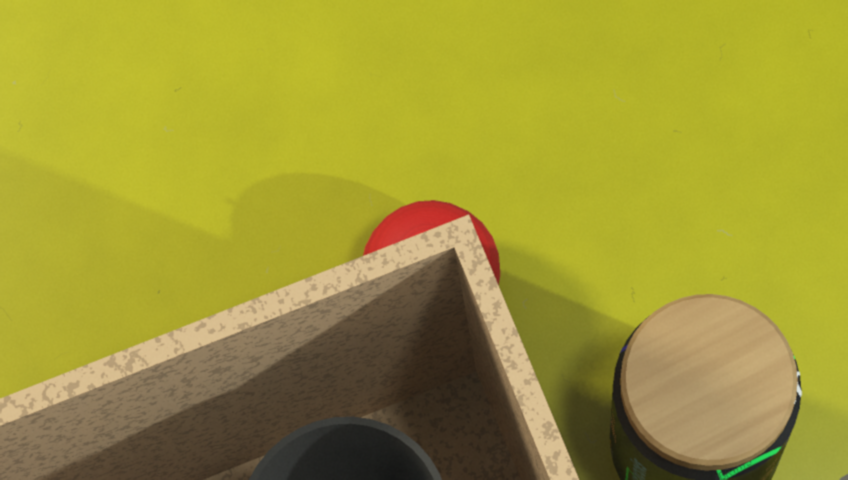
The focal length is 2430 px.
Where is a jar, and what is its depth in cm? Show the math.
Pixel: (703, 394)
Edge pixels: (613, 387), (800, 387)
Apparent size = 800 - 613 = 187 px
Real size ≈ 8.0 cm
Distance = focal length * real size / apparent size = 2430 * 8.0 / 187 = 104.0 cm
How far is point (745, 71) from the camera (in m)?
1.20
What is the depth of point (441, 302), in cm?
102.6
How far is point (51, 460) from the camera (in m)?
1.02
